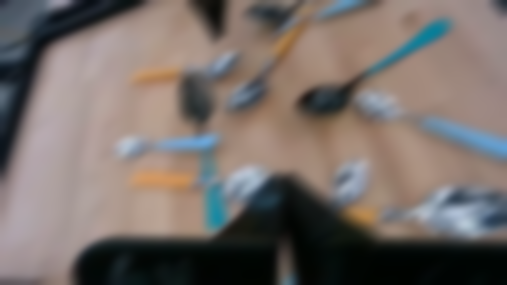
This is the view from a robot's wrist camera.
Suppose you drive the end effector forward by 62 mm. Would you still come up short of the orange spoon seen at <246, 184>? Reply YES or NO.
YES
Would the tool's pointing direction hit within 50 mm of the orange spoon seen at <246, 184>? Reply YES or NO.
NO
